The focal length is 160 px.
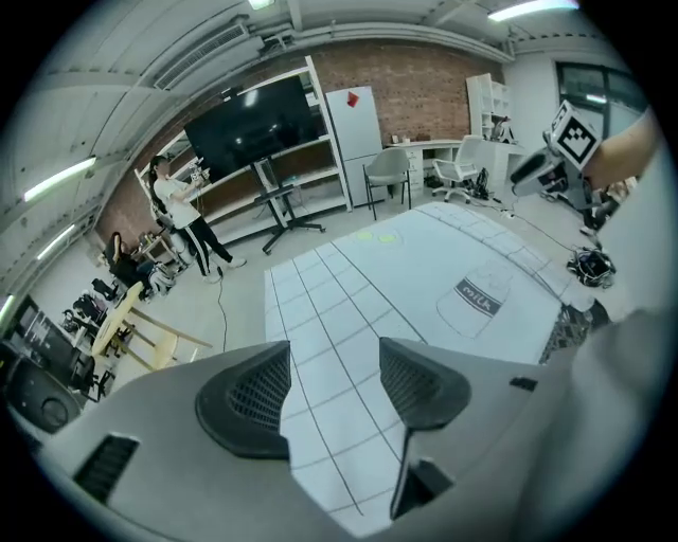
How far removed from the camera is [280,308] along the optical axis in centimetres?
29.7

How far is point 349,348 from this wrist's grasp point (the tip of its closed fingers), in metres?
0.12

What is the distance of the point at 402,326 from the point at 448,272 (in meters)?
0.15

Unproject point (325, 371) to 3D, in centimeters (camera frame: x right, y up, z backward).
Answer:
(-1.4, -14.5, -19.6)

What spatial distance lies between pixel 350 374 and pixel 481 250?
358 millimetres

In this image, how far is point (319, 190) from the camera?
8.134ft

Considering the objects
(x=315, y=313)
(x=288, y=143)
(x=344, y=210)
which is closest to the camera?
(x=315, y=313)

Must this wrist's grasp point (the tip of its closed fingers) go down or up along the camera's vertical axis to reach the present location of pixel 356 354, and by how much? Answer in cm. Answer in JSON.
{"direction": "down", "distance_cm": 7.0}

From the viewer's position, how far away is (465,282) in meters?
0.24

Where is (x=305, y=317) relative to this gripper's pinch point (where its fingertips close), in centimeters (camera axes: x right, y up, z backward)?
(-6.2, -3.7, -16.0)

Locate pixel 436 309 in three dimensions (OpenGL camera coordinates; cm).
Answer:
(15.8, -6.9, -22.2)

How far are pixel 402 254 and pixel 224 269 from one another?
2.26 meters

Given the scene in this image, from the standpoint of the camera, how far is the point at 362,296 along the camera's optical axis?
275 millimetres

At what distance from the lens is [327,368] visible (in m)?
0.20

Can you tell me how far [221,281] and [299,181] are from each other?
155.6 centimetres

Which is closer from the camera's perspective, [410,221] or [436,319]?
[436,319]

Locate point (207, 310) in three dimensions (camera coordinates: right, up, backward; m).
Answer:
(-1.332, -0.464, -1.352)

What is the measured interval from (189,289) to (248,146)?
2.00m

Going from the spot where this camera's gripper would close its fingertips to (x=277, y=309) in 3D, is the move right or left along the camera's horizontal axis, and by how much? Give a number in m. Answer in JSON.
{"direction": "left", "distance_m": 0.124}

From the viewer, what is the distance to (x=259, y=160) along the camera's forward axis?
1.36 meters

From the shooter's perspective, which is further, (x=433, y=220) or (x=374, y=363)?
(x=433, y=220)

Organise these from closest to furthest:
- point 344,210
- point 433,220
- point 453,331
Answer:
point 453,331
point 433,220
point 344,210

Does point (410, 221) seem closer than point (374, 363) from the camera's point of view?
No

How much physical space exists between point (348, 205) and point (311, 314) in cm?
204.9

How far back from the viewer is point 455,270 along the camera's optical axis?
0.867 ft

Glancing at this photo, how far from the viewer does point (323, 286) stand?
12.39 inches

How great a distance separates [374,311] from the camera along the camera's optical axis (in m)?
0.25
